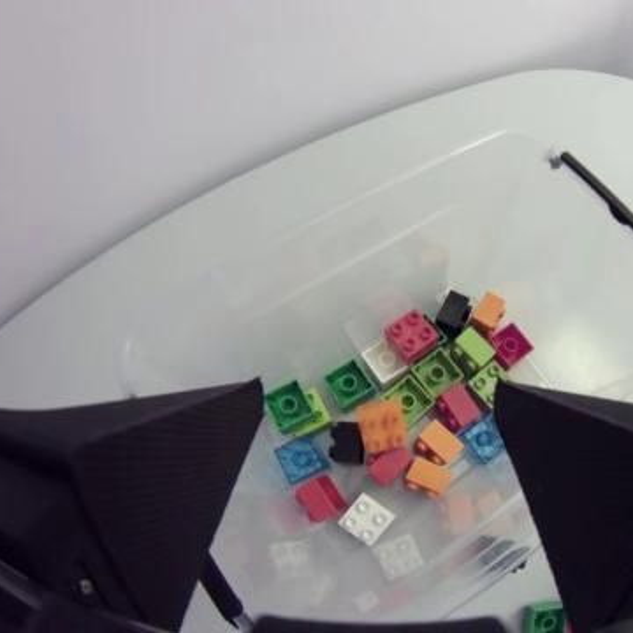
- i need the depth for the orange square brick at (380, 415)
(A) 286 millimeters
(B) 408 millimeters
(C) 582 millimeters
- A
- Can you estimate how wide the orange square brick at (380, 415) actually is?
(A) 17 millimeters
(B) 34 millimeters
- B
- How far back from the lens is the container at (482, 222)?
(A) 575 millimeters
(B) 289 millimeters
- B
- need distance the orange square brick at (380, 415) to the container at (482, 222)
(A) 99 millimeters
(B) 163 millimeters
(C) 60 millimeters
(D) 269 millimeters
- B
